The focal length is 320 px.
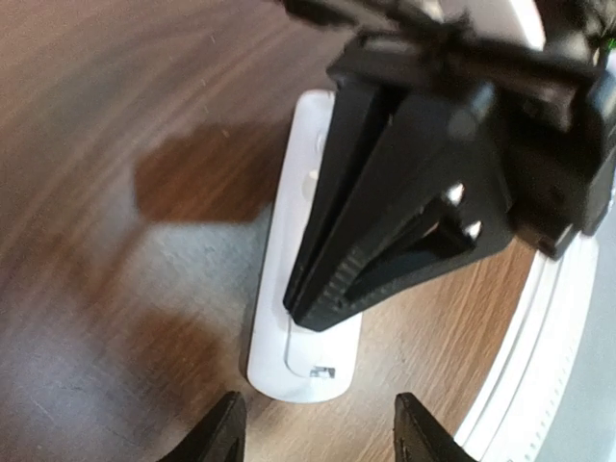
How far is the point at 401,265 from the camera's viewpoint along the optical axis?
0.11 meters

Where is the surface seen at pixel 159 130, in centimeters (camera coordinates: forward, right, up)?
(12.7, -7.0, 4.9)

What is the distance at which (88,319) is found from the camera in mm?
105

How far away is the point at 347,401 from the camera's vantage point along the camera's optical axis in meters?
0.14

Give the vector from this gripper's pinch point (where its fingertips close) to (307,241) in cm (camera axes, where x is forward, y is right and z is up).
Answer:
(0.9, -0.4, 5.3)

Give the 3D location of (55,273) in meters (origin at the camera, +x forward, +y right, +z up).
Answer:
(0.102, -0.106, -0.013)

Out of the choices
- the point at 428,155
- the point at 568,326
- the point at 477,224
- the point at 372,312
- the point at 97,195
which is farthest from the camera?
the point at 568,326

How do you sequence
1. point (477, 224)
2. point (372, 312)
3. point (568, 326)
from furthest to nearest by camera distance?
point (568, 326) → point (372, 312) → point (477, 224)

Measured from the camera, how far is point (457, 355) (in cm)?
17.5

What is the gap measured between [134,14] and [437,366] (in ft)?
0.85

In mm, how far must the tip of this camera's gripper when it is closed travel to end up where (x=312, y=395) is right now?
26

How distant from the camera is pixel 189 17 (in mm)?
140

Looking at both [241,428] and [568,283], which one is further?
[568,283]

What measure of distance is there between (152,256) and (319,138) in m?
0.09

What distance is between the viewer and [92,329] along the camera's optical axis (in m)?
0.10

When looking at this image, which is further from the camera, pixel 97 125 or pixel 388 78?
pixel 97 125

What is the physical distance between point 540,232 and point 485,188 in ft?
0.08

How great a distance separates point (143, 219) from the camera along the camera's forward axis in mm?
120

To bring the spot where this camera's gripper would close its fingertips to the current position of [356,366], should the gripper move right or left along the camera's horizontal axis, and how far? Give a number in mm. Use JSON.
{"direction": "right", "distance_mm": 19}

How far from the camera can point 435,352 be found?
169mm

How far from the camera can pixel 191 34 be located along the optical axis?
139 millimetres

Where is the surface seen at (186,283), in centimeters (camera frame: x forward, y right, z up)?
(12.4, -5.3, -1.7)

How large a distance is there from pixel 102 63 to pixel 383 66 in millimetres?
133

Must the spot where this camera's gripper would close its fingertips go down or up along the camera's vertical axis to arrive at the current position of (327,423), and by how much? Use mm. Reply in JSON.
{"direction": "down", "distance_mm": 34}

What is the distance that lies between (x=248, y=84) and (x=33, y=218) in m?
0.12

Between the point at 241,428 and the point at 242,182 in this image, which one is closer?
the point at 241,428

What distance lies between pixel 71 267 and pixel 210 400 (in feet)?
0.26
